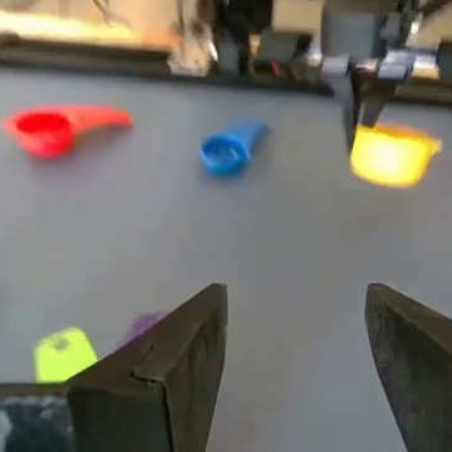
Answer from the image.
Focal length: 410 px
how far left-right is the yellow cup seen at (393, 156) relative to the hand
Right 9.4 centimetres

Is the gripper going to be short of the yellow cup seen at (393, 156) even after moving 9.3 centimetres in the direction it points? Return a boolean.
True

